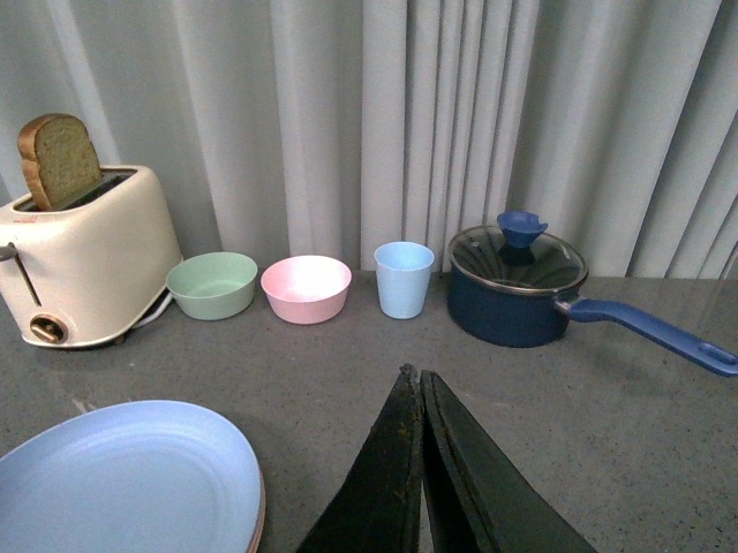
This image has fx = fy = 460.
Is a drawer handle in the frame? nope
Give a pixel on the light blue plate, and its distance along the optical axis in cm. (x=117, y=485), 37.7cm
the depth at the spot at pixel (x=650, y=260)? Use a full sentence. From where the picture was taken, the spot at pixel (x=650, y=260) is about 68.3cm away.
